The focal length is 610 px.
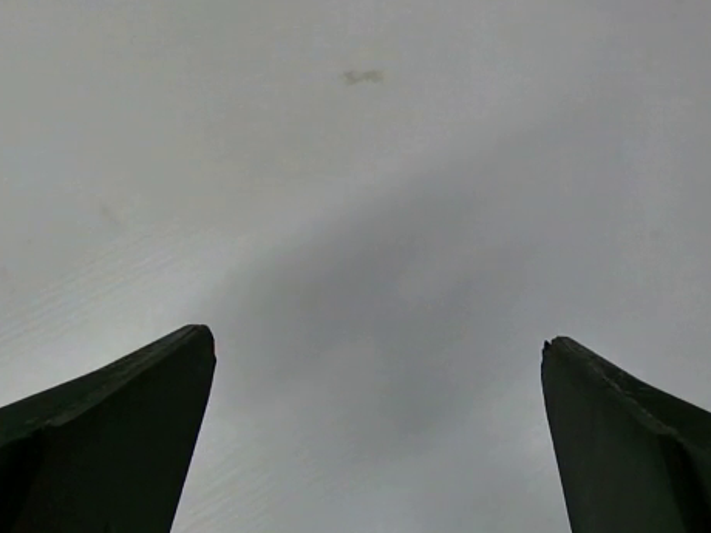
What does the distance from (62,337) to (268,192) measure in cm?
14.1

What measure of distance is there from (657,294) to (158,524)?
38.4 cm

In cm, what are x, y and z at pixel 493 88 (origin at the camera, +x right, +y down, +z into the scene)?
(9.3, -11.9, 40.4)

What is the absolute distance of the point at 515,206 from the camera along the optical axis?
0.399 metres

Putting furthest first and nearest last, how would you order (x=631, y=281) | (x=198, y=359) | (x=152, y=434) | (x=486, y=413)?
(x=631, y=281)
(x=486, y=413)
(x=198, y=359)
(x=152, y=434)

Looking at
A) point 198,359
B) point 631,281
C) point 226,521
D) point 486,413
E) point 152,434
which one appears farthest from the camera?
point 631,281

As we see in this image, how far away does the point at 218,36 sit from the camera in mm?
377

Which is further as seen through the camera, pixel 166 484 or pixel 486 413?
pixel 486 413

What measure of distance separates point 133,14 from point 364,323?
0.230m

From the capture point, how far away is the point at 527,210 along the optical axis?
0.400 meters

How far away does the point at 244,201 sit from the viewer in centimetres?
37.0

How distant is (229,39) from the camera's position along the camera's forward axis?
37.8cm

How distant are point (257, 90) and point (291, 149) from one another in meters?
0.041

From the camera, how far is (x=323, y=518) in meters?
0.360

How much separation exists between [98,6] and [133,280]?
0.533ft

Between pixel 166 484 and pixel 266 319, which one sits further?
pixel 266 319

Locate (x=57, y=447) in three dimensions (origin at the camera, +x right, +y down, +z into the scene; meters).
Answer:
(-0.041, 0.025, 0.087)

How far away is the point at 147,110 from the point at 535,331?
277 mm

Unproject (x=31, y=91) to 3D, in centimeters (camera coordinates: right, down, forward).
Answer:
(-18.3, -9.9, 35.7)

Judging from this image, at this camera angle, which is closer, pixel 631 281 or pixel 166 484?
pixel 166 484

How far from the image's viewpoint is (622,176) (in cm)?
41.4

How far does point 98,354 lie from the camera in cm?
34.9

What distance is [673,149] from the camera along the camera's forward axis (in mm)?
423
